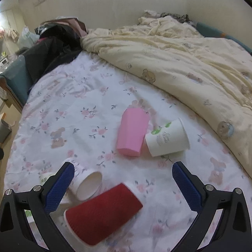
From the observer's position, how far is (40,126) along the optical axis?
32.3 cm

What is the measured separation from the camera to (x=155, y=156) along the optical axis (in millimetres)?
259

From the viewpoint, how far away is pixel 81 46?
721 mm

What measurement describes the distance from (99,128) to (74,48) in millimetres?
866

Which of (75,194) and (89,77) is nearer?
(75,194)

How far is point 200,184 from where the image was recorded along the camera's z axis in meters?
0.07

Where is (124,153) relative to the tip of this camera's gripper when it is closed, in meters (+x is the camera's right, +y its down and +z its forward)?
(-0.001, 0.022, 0.129)

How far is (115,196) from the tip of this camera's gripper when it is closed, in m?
0.08

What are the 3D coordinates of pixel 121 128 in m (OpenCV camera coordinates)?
(-0.009, 0.006, 0.265)

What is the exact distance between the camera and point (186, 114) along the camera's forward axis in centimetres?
30.1

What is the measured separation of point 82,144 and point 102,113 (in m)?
0.11

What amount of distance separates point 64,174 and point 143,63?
39.5 centimetres

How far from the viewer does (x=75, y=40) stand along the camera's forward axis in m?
0.77

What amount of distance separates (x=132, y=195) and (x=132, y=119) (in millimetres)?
156

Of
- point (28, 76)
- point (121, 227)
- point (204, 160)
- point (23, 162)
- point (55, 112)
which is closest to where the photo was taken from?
point (121, 227)

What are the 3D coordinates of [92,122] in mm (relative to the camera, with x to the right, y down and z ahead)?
(-95, -10, 327)

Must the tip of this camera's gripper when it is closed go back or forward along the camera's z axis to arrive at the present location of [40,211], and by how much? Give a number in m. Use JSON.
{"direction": "back", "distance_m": 0.086}

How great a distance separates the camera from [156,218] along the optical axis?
6.94 inches

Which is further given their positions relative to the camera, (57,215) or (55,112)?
(55,112)

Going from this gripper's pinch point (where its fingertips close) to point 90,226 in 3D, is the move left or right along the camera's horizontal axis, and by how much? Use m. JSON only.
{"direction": "left", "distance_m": 0.049}

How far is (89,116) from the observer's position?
0.34 m

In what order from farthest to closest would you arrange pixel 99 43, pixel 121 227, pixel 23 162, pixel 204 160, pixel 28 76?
pixel 99 43, pixel 28 76, pixel 23 162, pixel 204 160, pixel 121 227

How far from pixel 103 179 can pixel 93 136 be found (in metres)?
0.12

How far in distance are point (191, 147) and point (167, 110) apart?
11.8 cm

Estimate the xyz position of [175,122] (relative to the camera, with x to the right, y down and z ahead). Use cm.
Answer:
(9.8, -0.8, 22.2)

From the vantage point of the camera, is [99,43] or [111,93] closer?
[111,93]

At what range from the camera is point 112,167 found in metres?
0.25
